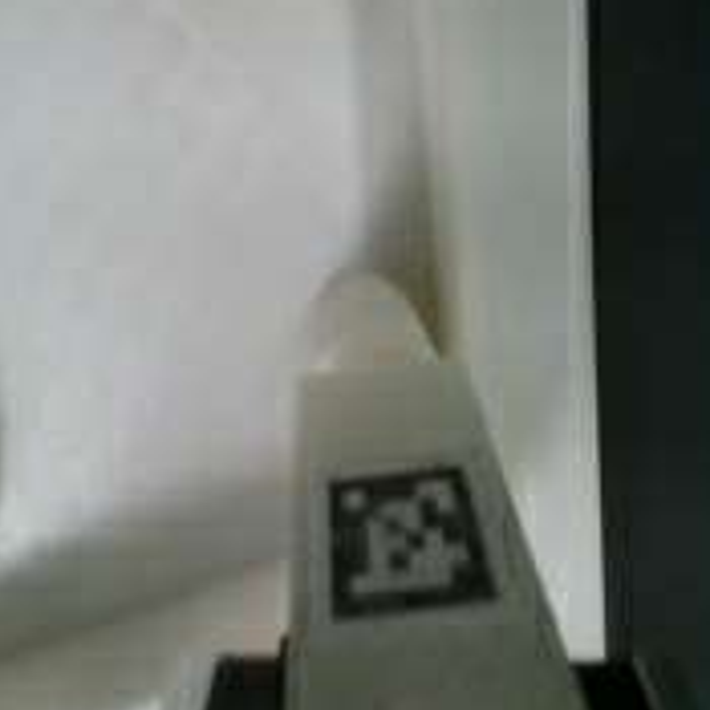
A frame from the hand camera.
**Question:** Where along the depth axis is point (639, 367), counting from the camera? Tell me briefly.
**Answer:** The z-distance from the camera to point (639, 367) is 6.3 in.

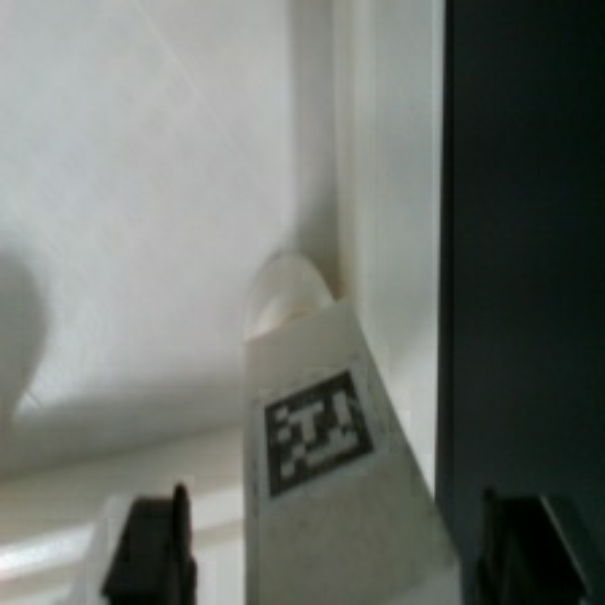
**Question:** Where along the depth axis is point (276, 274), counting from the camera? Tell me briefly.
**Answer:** The z-distance from the camera to point (276, 274) is 5.7 in.

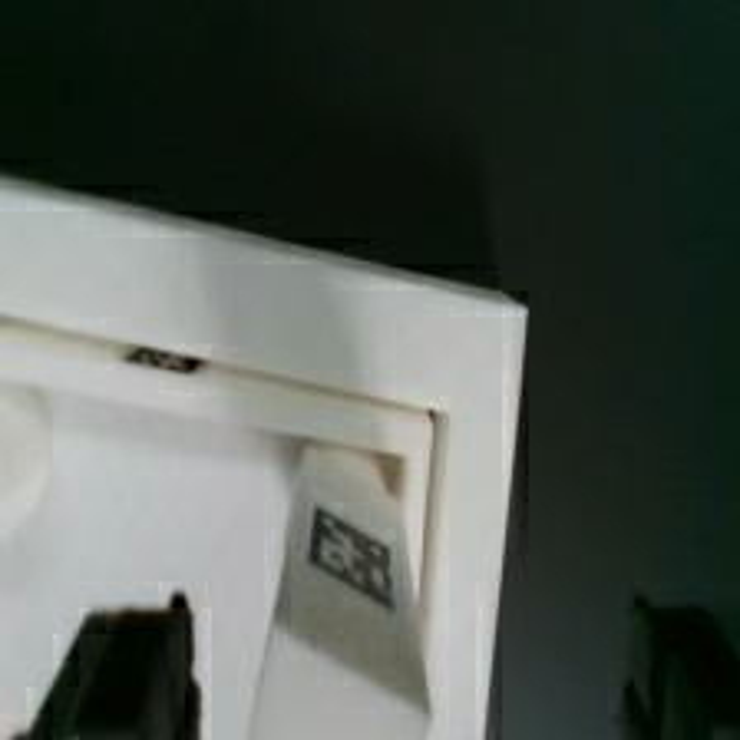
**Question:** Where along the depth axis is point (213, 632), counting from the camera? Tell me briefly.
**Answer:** The z-distance from the camera to point (213, 632) is 7.1 in.

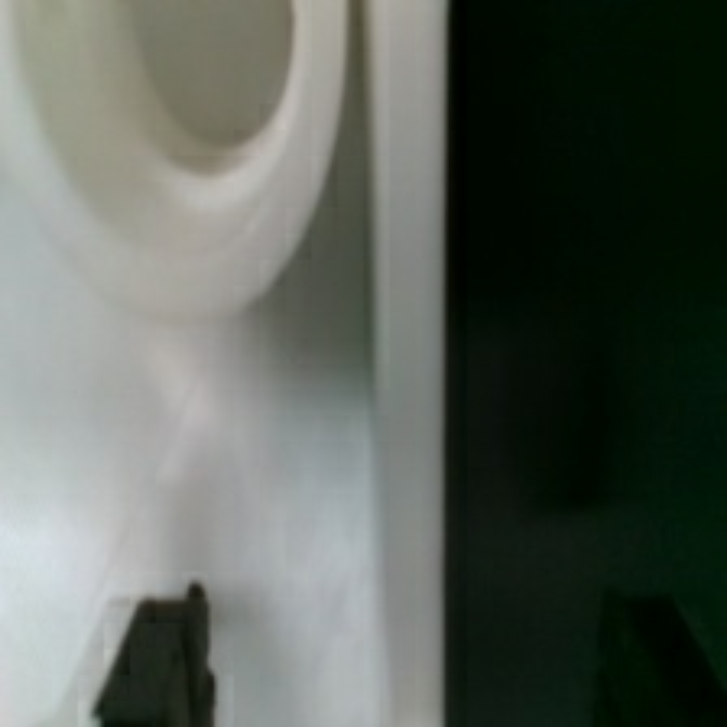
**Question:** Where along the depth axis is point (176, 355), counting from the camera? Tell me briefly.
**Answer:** The z-distance from the camera to point (176, 355) is 3.8 in.

